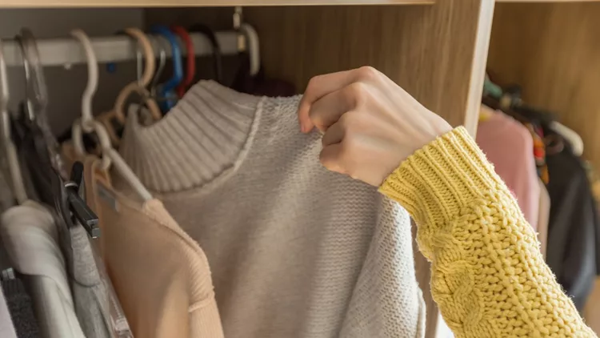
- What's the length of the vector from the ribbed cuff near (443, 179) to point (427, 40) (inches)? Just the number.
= 10.3
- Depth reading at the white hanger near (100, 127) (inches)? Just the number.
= 40.8
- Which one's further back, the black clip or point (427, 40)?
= point (427, 40)
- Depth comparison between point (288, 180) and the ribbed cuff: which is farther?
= point (288, 180)
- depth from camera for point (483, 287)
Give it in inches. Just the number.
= 31.7
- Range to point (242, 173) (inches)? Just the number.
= 40.1
